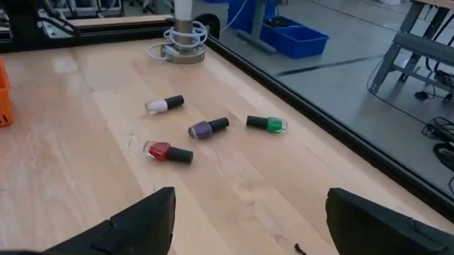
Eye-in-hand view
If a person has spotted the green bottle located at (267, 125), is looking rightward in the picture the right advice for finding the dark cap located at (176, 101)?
no
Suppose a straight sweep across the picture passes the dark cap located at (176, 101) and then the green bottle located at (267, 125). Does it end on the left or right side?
right
